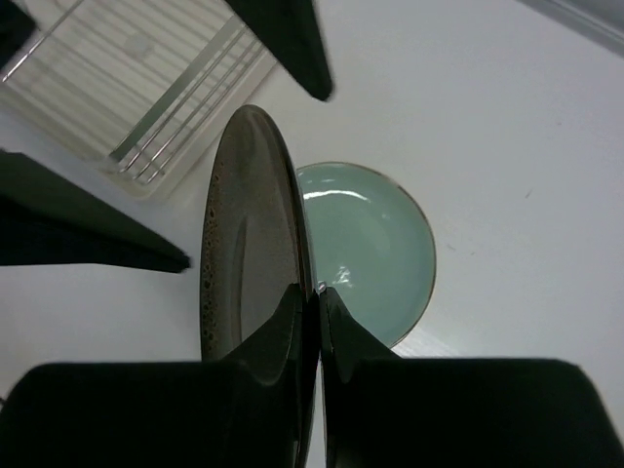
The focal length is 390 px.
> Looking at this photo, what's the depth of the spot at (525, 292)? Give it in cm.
about 38.7 centimeters
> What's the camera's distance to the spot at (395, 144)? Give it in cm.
about 42.0 centimeters
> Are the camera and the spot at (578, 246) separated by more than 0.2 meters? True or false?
true
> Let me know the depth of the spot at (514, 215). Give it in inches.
about 15.9 inches
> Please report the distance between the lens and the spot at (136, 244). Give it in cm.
about 11.7 centimeters
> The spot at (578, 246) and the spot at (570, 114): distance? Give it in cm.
about 15.1 centimeters
